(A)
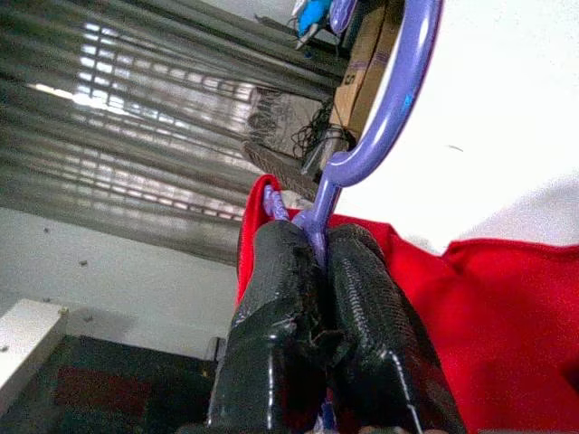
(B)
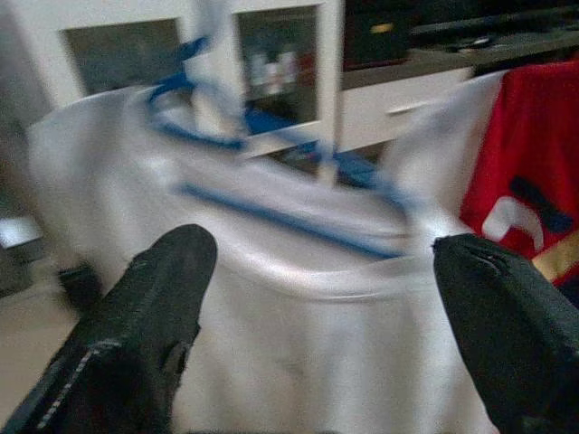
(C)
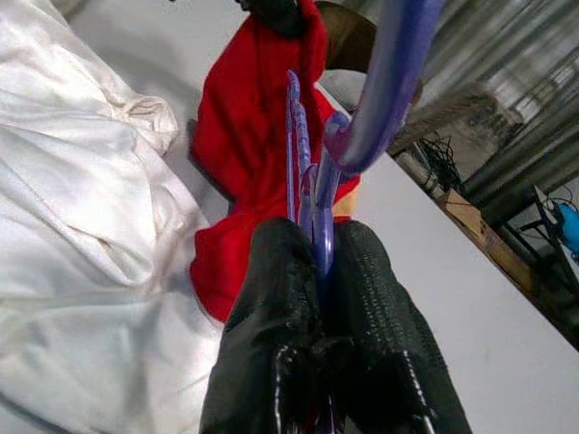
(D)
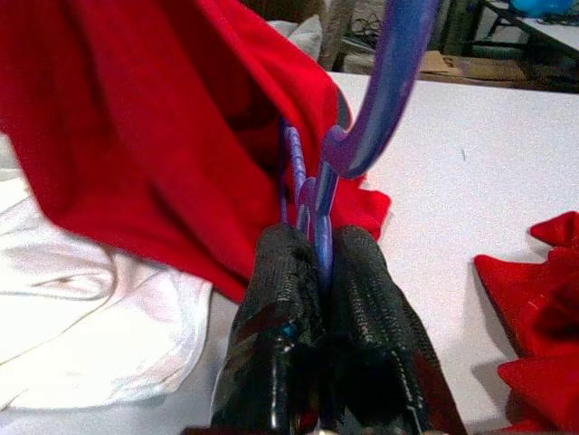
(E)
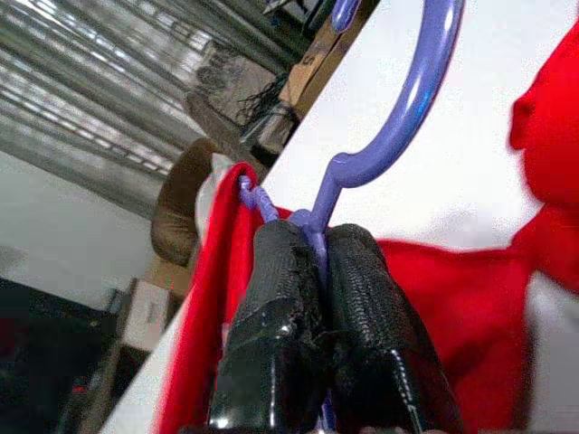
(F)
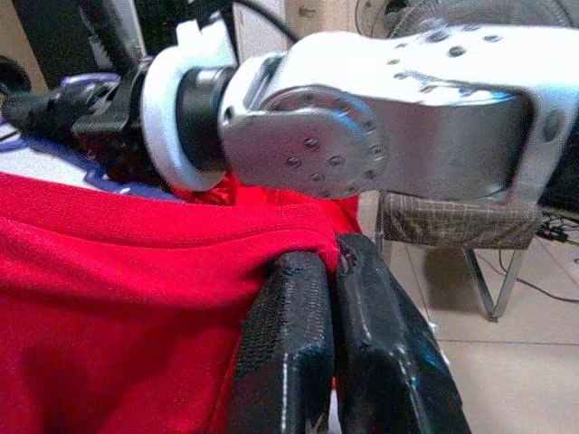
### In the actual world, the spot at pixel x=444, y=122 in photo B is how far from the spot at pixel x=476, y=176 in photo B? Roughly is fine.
7 cm

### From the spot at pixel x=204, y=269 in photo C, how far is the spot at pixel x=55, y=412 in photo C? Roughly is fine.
10 cm

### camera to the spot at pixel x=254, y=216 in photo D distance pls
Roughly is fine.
21 cm

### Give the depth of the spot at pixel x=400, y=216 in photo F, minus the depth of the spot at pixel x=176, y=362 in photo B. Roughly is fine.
89 cm

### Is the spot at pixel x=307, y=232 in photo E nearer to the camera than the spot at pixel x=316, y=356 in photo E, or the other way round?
the spot at pixel x=316, y=356 in photo E

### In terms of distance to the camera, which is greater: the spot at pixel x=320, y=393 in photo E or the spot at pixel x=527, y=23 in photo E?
the spot at pixel x=527, y=23 in photo E

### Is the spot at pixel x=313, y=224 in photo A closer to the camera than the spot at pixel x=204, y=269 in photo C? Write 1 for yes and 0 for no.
1

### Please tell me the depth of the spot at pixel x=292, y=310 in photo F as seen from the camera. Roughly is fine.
6 cm

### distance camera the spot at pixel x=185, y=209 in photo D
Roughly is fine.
20 cm

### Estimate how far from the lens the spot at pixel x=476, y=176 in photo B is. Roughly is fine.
42 cm

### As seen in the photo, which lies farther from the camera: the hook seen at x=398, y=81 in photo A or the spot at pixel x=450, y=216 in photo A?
the spot at pixel x=450, y=216 in photo A

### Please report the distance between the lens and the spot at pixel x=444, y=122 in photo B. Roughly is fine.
41 cm

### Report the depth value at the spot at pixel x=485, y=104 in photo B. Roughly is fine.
38 cm

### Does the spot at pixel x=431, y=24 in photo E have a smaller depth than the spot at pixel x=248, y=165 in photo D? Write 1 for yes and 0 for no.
1

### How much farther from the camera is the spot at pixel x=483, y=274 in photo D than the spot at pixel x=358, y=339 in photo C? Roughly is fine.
19 cm

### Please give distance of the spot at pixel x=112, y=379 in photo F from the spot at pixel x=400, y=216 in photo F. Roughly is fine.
92 cm

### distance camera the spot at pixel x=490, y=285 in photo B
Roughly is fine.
8 cm

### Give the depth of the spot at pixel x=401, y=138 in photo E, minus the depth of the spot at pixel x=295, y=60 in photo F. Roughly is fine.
-6 cm

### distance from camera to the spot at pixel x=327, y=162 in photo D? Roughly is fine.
7 cm

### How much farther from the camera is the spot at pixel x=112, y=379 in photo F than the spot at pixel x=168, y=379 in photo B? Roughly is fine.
4 cm

